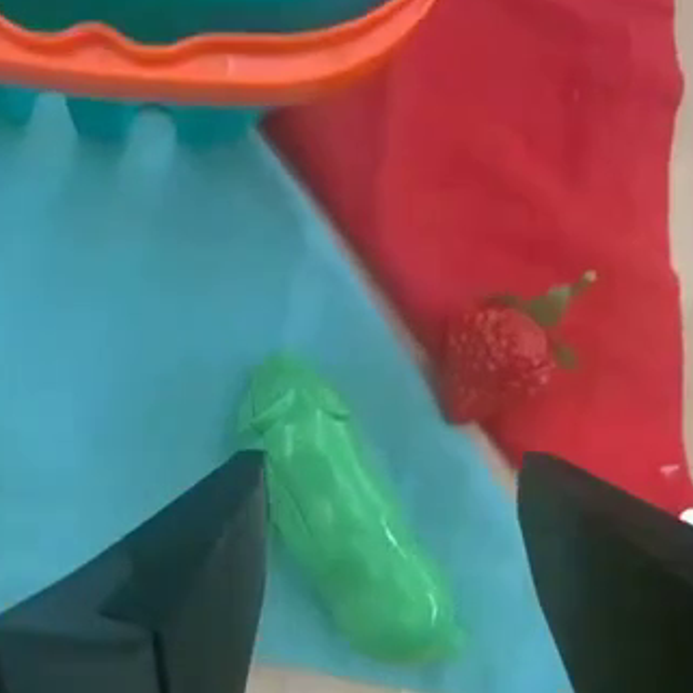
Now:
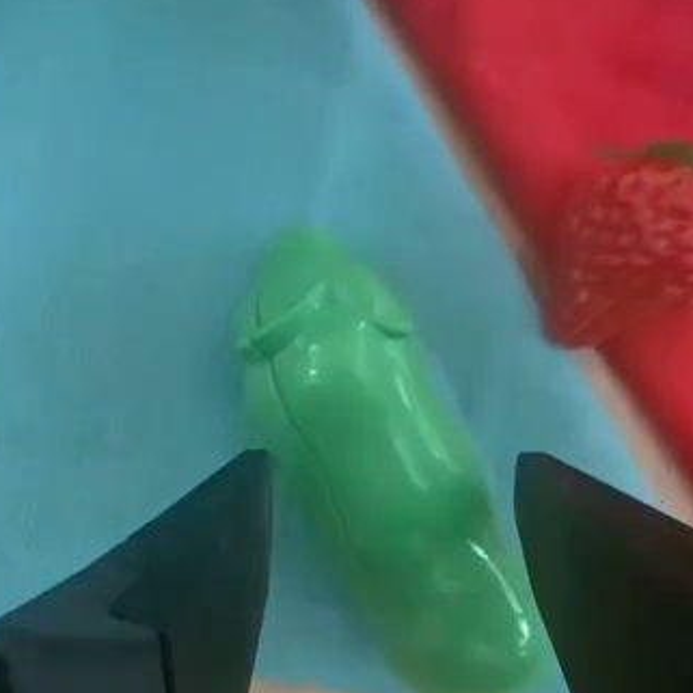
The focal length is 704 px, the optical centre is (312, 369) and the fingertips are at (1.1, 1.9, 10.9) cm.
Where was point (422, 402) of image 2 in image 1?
[358, 460]
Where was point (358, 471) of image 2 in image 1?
[323, 510]
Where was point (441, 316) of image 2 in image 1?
[373, 407]
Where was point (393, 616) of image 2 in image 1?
[350, 606]
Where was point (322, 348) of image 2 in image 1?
[294, 427]
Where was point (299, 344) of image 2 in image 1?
[279, 425]
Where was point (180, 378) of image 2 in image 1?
[203, 455]
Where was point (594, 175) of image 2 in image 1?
[461, 314]
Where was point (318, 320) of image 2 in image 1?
[290, 410]
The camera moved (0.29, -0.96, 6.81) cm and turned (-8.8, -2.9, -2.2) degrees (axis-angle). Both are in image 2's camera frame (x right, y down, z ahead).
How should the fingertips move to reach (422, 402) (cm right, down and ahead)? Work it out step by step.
Same point in image 1: (358, 460)
Lens distortion: small
Without the rotation = (358, 460) rotated by (8.8, 2.9, 2.2) degrees = (392, 354)
Parallax in y = 354 - 402 = -48 px
Pixels from centre = 354 - 369 = -15 px
Depth = (focal length * move down - pixels from centre * move ahead) / parallax = (704 * (-0.96) - (-15) * 6.81) / (-48) = (-675.84 - (-102.15)) / (-48) = -573.69 / (-48) = 12.0 cm
Right of the camera = (x - centre x) * depth / focal length = (422 - 312) * 12.0 / 704 = 1.9 cm
Down from the camera = (y - centre y) * depth / focal length = (402 - 369) * 12.0 / 704 = 0.6 cm
Offset = (right, down, depth) - fingertips = (1.9, 0.6, 12.0) - (1.1, 1.9, 10.9) = (0.8, -1.3, 1.1) cm
Would the fingertips close on that exact spot? maybe
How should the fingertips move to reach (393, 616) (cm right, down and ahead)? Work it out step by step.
Same point in image 1: (350, 606)
Lens distortion: small
Without the rotation = (350, 606) rotated by (8.8, 2.9, 2.2) degrees = (377, 493)
Parallax in y = 493 - 616 = -123 px
Pixels from centre = 493 - 369 = 124 px
Depth = (focal length * move down - pixels from centre * move ahead) / parallax = (704 * (-0.96) - 124 * 6.81) / (-123) = (-675.84 - 844.44) / (-123) = -1520.28 / (-123) = 12.4 cm
Right of the camera = (x - centre x) * depth / focal length = (393 - 312) * 12.4 / 704 = 1.4 cm
Down from the camera = (y - centre y) * depth / focal length = (616 - 369) * 12.4 / 704 = 4.4 cm
Offset = (right, down, depth) - fingertips = (1.4, 4.4, 12.4) - (1.1, 1.9, 10.9) = (0.3, 2.5, 1.5) cm
Would the fingertips close on that exact spot? no
